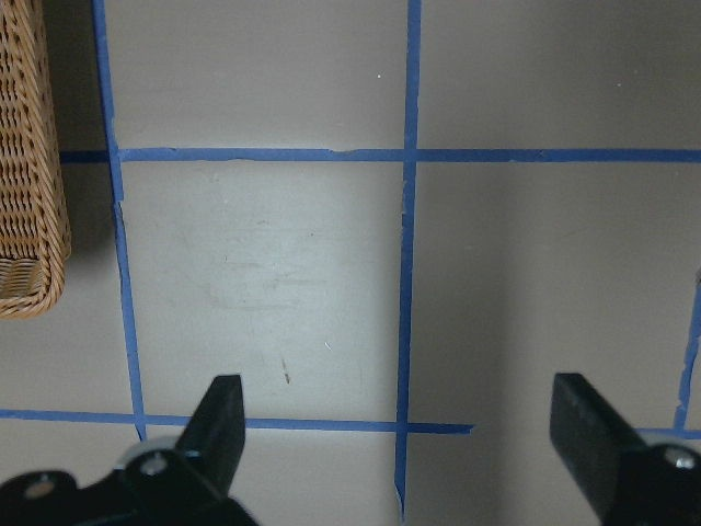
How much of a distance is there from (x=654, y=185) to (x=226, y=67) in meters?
0.35

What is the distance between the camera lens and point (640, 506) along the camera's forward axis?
0.319 feet

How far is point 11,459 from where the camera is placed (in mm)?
483

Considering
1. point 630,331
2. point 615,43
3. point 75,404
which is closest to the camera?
point 615,43

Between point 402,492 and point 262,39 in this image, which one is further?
point 402,492

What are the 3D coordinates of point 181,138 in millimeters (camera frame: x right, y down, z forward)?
(-142, -104, 419)

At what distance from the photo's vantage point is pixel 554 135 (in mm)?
402

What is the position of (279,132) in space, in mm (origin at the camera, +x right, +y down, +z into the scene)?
(-60, -108, 413)

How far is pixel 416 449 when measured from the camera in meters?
0.46

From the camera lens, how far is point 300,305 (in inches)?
17.27

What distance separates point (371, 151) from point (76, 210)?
0.26m

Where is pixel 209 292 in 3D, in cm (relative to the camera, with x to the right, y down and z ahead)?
(-12.5, 2.3, 44.1)

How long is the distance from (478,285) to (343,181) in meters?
0.14

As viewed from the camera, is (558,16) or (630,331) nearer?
(558,16)

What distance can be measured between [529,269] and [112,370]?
0.38 m

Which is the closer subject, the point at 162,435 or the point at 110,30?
the point at 110,30

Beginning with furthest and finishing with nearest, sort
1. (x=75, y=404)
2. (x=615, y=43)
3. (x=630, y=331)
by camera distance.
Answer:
(x=75, y=404)
(x=630, y=331)
(x=615, y=43)

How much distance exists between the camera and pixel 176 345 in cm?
45.2

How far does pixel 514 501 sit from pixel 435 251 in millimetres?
244

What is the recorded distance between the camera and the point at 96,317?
0.45m

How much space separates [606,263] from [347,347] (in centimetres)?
22.4

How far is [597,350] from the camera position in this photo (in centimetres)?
42.2

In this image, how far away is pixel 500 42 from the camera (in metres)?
0.39
